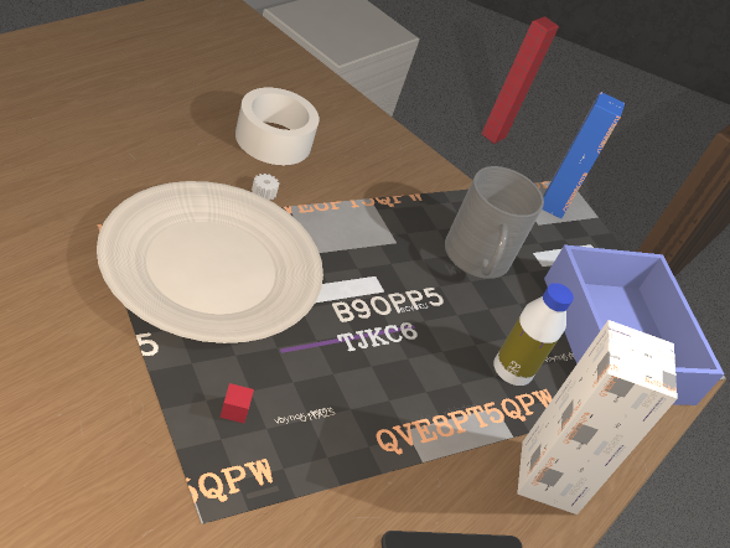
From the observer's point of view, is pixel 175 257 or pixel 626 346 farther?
pixel 175 257

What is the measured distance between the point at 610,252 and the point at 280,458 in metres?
0.520

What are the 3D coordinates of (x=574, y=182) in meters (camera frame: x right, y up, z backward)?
(0.289, 0.126, -1.212)

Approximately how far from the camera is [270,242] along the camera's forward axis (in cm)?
105.1

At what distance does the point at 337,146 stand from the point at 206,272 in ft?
1.058

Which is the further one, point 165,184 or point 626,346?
point 165,184

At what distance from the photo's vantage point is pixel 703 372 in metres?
1.016

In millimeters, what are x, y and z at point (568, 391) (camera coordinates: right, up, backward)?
(199, -114, -858)

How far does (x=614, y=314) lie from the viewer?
1.138m

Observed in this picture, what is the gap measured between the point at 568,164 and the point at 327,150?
12.94 inches

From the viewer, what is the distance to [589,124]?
1153 mm

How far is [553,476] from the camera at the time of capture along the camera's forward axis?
874 millimetres

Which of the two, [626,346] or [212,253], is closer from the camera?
[626,346]

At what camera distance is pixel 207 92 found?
123.4cm

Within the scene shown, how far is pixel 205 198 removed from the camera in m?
1.063

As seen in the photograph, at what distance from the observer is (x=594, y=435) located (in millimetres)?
821

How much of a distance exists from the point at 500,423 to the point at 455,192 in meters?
0.384
